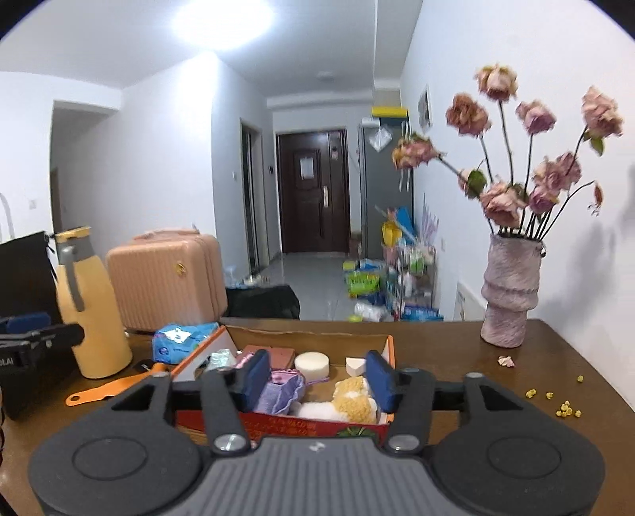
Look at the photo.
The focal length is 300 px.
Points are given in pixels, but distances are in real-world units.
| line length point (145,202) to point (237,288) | 7.5 ft |
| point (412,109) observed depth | 7.9 ft |
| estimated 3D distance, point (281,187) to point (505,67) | 15.4 ft |
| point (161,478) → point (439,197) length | 7.0 ft |
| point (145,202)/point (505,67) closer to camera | point (505,67) |
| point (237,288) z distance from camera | 4.5 ft |
